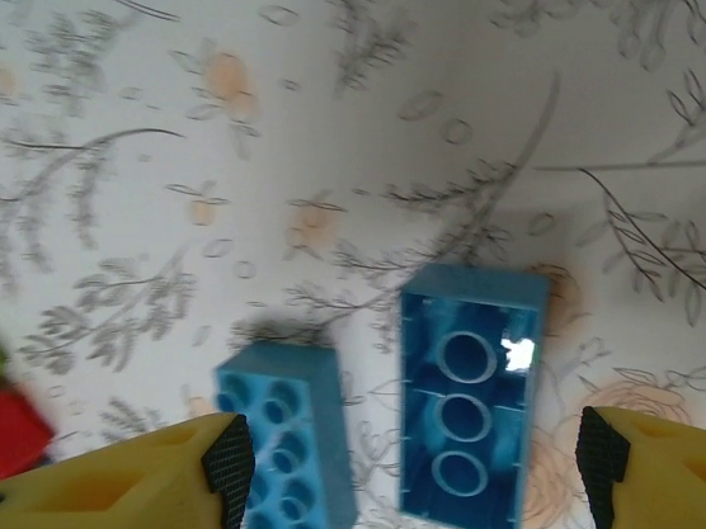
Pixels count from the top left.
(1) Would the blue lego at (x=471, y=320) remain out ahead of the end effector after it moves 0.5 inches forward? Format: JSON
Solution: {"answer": true}
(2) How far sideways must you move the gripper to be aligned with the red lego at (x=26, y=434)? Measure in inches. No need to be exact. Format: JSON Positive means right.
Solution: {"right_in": -6}
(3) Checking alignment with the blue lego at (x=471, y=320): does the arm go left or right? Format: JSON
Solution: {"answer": "right"}
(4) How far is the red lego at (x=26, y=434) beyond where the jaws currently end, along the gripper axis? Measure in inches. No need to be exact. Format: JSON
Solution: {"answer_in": 3}
